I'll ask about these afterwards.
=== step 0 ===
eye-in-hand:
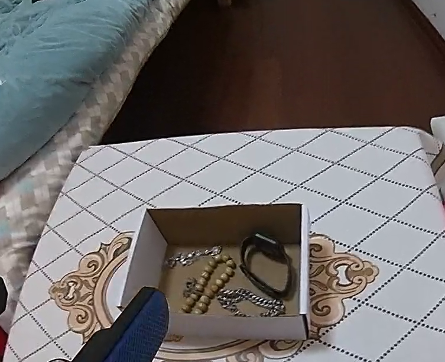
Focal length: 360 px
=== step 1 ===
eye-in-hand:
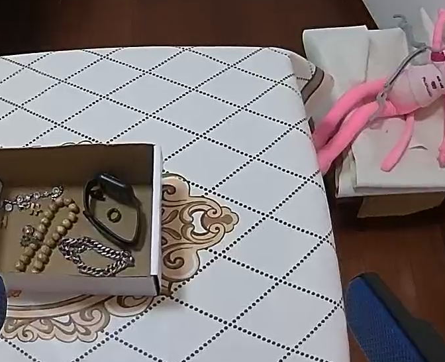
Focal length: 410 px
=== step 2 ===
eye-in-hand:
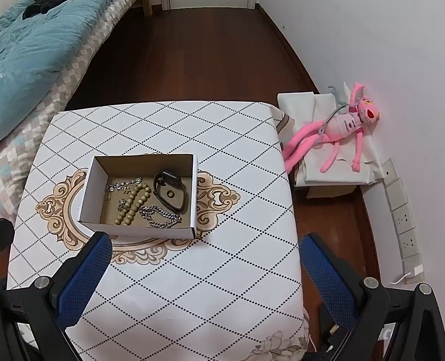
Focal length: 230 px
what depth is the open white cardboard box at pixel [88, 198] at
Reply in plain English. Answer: The open white cardboard box at pixel [88, 198] sits about 31.7 centimetres away.
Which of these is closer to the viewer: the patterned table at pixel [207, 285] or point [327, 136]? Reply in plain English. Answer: The patterned table at pixel [207, 285], it seems.
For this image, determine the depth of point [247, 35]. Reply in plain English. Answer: Maybe 150.4 centimetres.
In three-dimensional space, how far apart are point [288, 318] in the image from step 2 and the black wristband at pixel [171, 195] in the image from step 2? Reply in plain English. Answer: Roughly 29.3 centimetres.
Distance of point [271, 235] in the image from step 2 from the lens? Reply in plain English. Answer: Roughly 37.2 centimetres from the viewpoint.
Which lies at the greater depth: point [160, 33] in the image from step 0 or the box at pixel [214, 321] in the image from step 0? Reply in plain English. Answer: Looks like point [160, 33] in the image from step 0.
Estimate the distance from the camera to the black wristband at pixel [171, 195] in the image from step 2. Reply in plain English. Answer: It's roughly 39.1 centimetres from the lens.
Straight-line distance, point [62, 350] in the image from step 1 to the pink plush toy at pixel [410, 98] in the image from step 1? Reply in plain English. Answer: Estimated: 78.1 centimetres.
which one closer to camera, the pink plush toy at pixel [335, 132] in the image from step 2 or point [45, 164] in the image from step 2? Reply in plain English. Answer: That's point [45, 164] in the image from step 2.
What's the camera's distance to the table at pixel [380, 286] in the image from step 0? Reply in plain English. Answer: Looks like 34.8 centimetres.
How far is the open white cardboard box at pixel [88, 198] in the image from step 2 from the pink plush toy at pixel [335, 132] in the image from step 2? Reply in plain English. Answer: My estimate is 81.2 centimetres.
